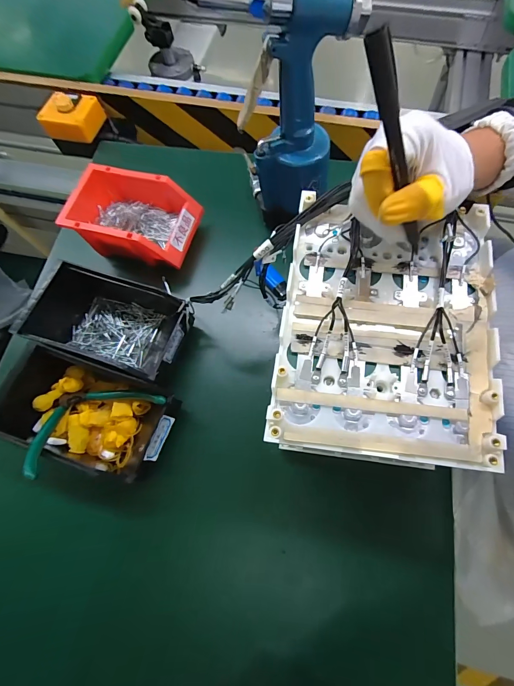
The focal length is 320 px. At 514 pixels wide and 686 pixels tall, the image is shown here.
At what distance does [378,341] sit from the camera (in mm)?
258

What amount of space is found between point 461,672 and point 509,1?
5.534 ft

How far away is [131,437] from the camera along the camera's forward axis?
0.398 m

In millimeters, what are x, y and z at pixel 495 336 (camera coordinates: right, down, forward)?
(193, -5, 235)

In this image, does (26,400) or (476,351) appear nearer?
(476,351)

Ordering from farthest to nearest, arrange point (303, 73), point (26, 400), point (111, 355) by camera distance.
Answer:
1. point (111, 355)
2. point (26, 400)
3. point (303, 73)

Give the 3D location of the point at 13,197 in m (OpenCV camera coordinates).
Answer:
(-0.758, -0.455, 1.155)

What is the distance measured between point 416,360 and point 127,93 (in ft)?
2.266

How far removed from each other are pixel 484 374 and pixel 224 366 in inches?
11.84

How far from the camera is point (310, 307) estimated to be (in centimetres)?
28.0

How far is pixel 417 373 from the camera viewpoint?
24.6cm

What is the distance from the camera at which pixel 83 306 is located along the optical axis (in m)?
0.494

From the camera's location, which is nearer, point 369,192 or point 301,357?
point 369,192

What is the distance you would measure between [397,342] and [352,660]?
297mm

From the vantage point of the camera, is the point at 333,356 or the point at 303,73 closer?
the point at 333,356

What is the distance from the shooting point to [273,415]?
24.0 centimetres

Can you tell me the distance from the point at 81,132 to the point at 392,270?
0.604 meters

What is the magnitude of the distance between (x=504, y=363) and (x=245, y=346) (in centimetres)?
29.9

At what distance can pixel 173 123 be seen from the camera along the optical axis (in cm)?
64.1

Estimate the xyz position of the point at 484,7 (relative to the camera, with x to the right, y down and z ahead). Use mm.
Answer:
(504, -733, 671)

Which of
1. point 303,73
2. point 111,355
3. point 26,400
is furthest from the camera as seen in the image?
point 111,355

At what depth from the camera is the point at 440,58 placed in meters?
0.794

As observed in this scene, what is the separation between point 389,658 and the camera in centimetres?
26.1
